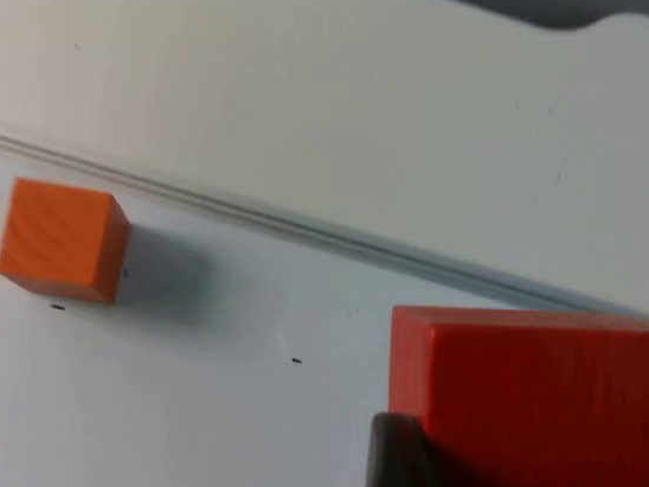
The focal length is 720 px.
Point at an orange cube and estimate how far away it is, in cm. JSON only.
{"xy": [63, 238], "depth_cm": 35.9}
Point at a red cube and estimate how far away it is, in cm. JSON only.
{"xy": [528, 382], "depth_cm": 10.5}
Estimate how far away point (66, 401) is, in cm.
40.0
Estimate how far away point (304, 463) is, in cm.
40.1
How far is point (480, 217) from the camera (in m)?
0.43
